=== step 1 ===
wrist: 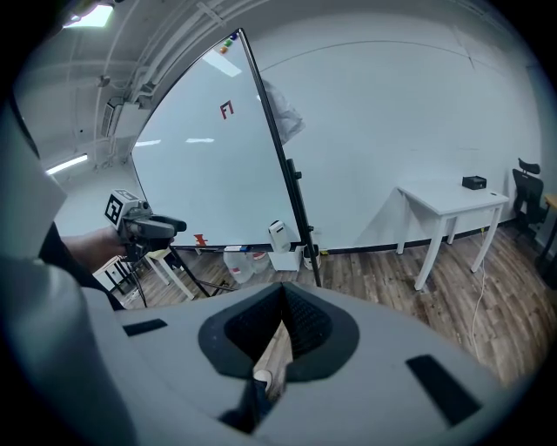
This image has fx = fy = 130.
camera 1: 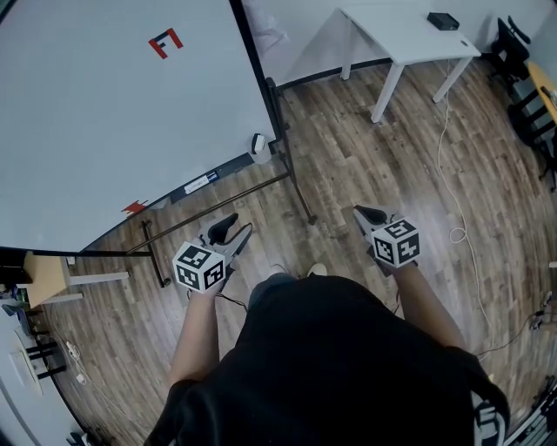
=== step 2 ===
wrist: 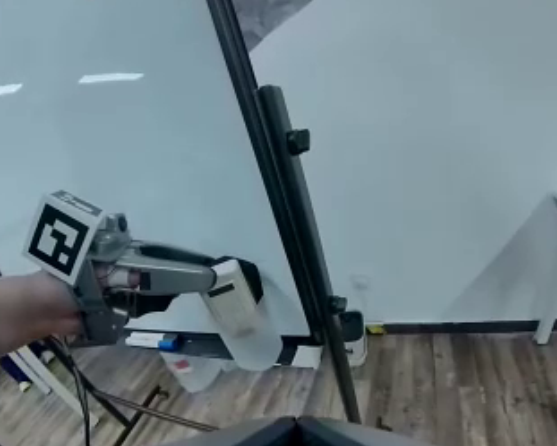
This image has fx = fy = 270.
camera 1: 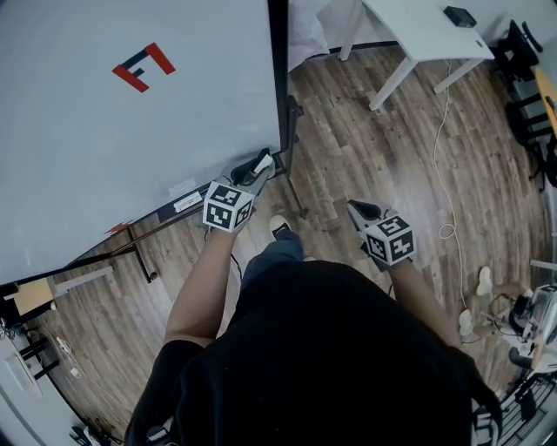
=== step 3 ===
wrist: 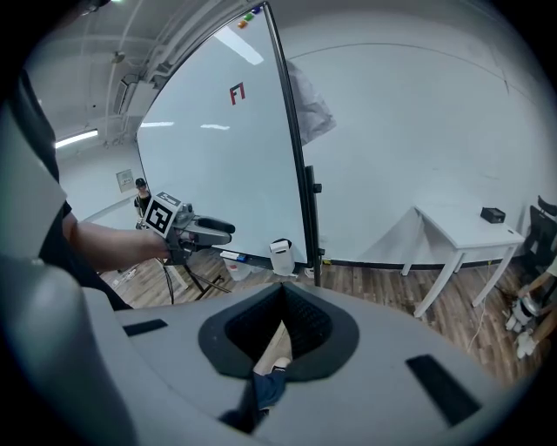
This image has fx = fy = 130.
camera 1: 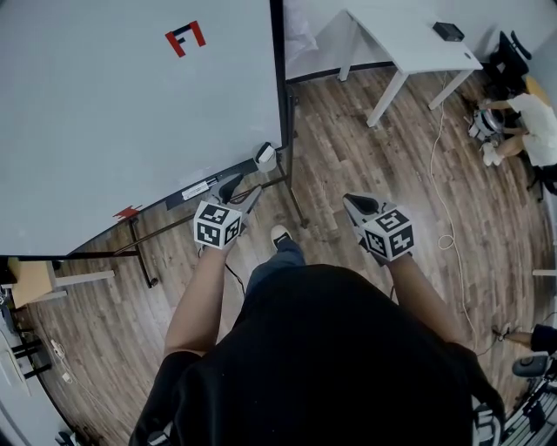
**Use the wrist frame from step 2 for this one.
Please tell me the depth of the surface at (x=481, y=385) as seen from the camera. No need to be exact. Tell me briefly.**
The scene depth at the surface at (x=481, y=385) is 3 ft.

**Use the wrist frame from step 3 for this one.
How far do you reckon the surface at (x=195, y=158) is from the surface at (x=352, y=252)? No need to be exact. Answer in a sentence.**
Measured point to point, the surface at (x=195, y=158) and the surface at (x=352, y=252) are 5 ft apart.

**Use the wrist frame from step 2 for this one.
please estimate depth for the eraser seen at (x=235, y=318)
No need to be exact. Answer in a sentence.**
Looking through the camera, the eraser seen at (x=235, y=318) is about 1 ft away.

